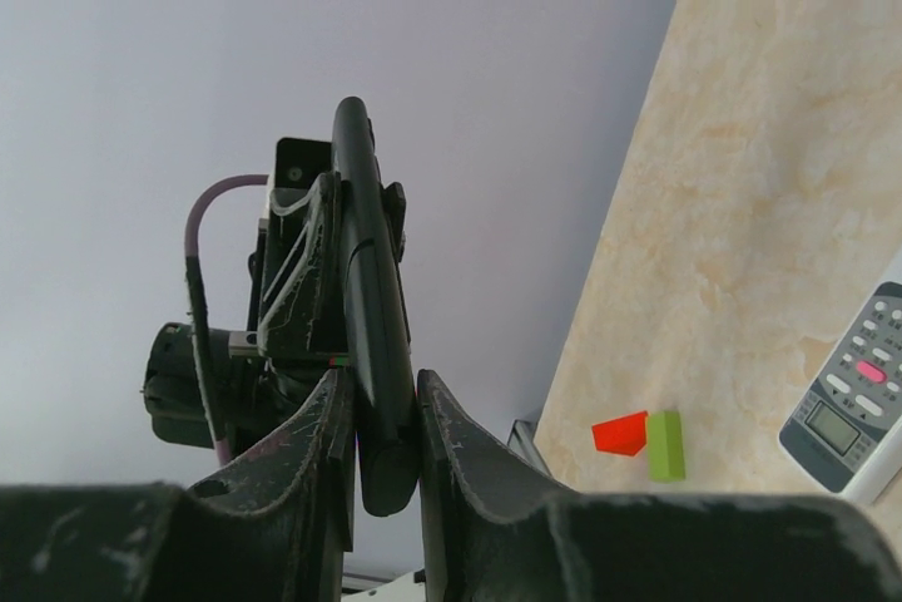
The approach depth from the fingertips to the white remote control located at (x=857, y=427) is about 4.2 centimeters.
Measured left/right from the fingertips, the white remote control located at (x=857, y=427) sits 22.6 centimeters right.
